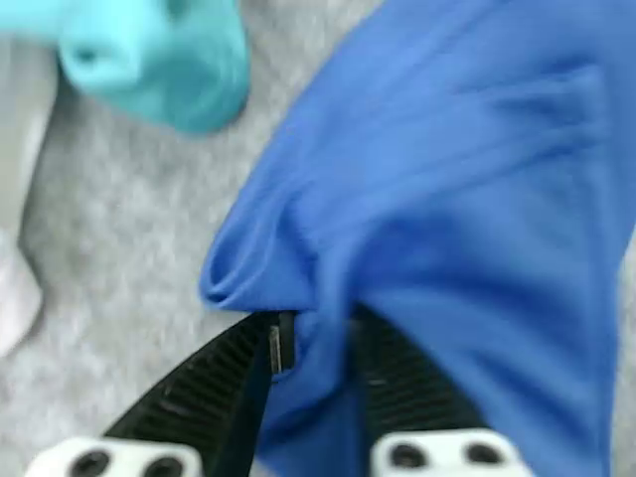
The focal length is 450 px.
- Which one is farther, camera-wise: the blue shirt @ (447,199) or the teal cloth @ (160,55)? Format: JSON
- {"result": "blue shirt"}
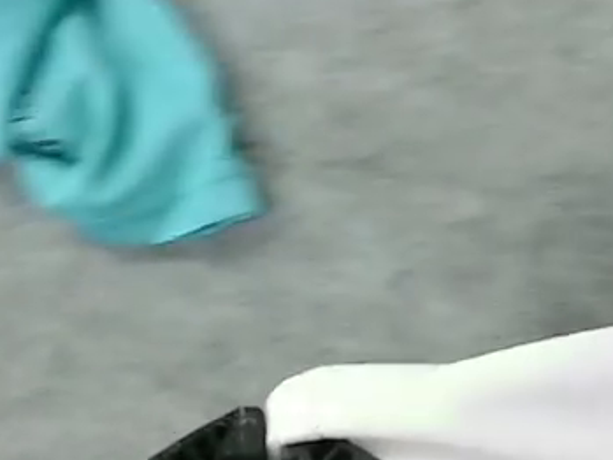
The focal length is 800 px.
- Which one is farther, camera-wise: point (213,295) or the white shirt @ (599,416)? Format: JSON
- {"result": "point (213,295)"}
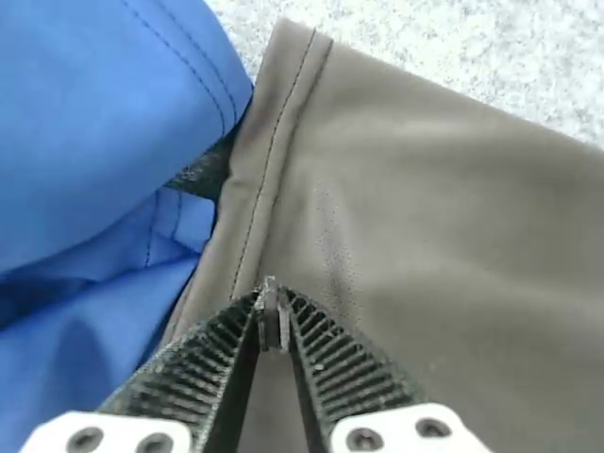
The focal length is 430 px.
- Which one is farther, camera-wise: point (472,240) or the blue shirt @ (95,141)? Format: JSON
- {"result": "point (472,240)"}
